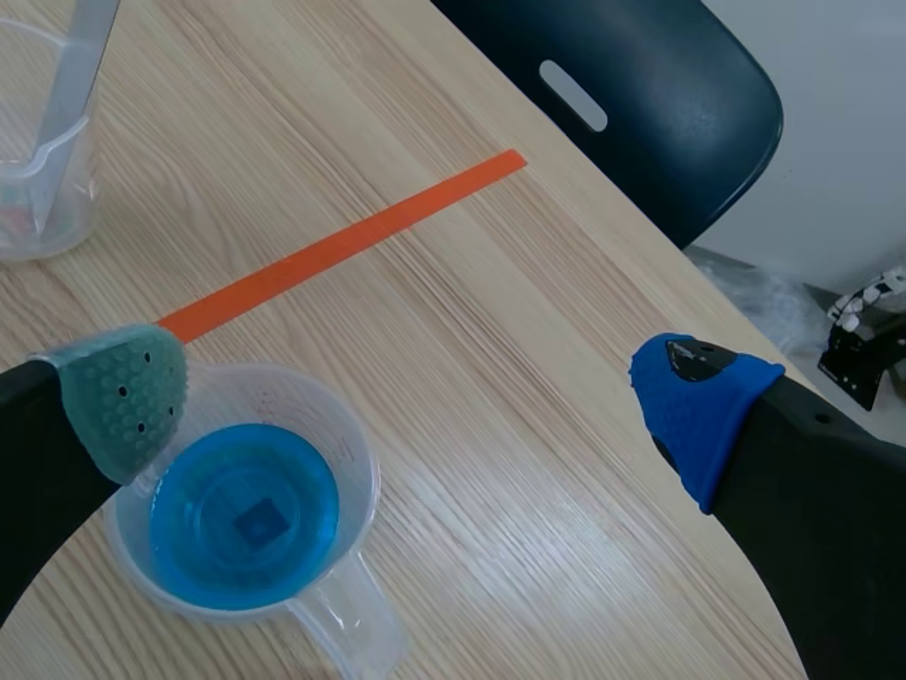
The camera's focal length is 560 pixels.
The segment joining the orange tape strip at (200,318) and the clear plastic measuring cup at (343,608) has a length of 189 mm.
